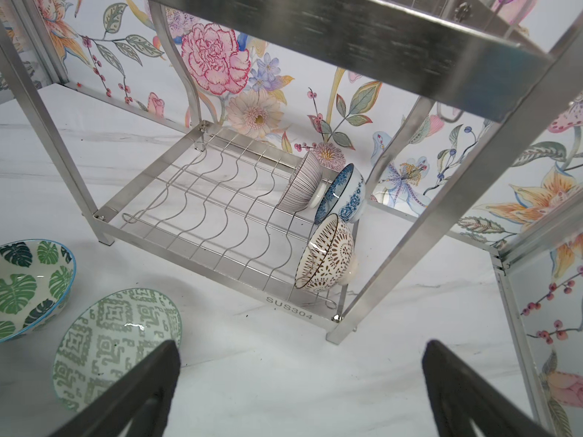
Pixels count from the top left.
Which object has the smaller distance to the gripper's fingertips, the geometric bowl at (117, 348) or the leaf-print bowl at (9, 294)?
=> The geometric bowl.
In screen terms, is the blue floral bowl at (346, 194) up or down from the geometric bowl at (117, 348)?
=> Up.
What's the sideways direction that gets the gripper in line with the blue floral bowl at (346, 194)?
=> Right.
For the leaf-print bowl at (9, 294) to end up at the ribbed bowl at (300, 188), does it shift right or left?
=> Right.
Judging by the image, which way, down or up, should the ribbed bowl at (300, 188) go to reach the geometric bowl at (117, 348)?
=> Down.
